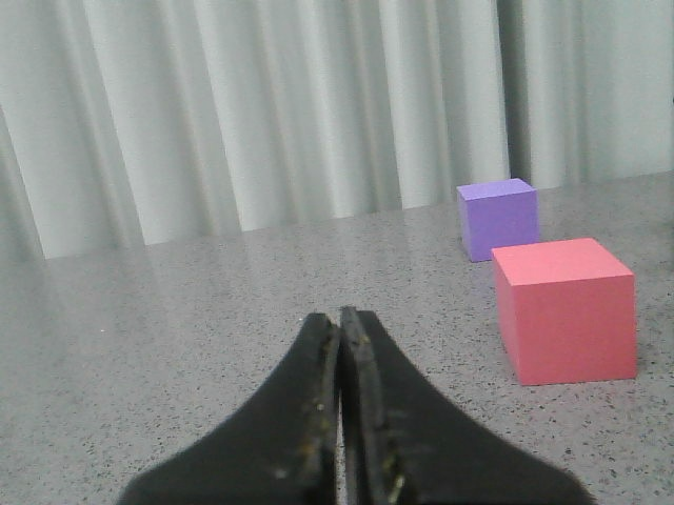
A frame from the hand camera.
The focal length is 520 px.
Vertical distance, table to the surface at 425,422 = 12.8 centimetres
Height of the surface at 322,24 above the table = 25.0 centimetres
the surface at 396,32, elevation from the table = 22.6 centimetres
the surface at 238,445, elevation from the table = 13.3 centimetres
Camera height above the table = 17.5 centimetres
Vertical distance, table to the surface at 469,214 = 4.6 centimetres
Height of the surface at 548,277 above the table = 6.1 centimetres
